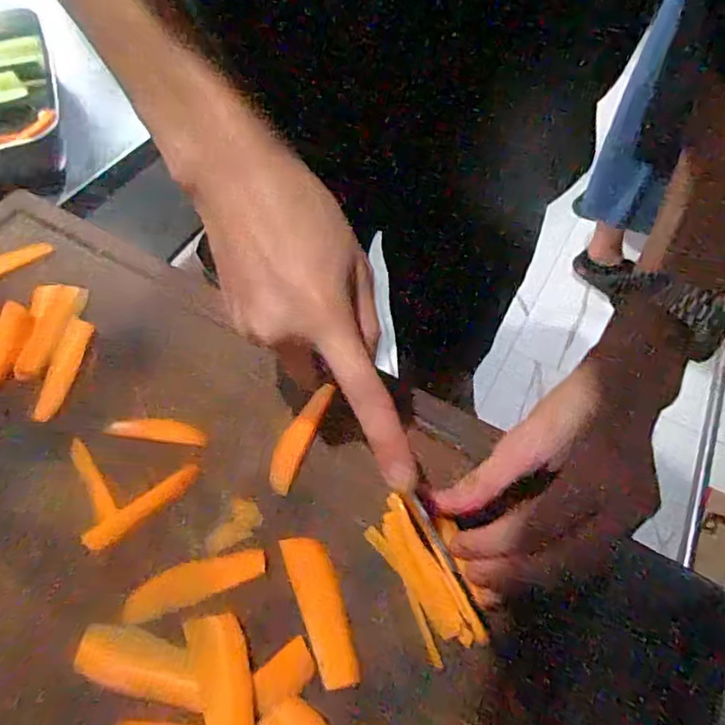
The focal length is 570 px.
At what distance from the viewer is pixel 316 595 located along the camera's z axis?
302 mm

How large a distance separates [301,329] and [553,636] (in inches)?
11.21

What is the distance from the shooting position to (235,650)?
28.7cm

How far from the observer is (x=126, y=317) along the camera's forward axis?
1.316 ft

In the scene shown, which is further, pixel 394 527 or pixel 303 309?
pixel 394 527

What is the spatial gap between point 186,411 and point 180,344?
2.08 inches

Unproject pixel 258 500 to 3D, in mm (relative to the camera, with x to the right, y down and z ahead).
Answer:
(-60, 80, 334)

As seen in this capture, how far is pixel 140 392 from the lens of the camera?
14.60 inches

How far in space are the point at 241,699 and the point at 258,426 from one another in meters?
0.15

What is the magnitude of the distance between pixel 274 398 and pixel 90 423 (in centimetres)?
11.5

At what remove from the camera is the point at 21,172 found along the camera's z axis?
555 mm

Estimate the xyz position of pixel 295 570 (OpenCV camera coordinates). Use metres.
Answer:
(-0.036, 0.112, 0.309)

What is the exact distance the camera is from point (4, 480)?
0.34 m

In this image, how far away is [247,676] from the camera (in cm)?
28.0

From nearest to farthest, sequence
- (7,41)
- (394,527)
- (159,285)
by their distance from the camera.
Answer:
1. (394,527)
2. (159,285)
3. (7,41)

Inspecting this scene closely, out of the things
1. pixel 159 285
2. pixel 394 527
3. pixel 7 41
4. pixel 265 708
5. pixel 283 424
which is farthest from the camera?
pixel 7 41

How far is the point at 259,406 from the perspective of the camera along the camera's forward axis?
0.36 metres

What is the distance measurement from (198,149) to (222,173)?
18mm

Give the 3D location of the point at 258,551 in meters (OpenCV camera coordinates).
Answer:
(-0.057, 0.104, 0.316)

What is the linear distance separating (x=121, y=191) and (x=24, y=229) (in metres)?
0.14

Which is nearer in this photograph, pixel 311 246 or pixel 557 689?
pixel 311 246

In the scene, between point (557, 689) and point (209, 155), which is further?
point (557, 689)

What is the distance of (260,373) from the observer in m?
0.38
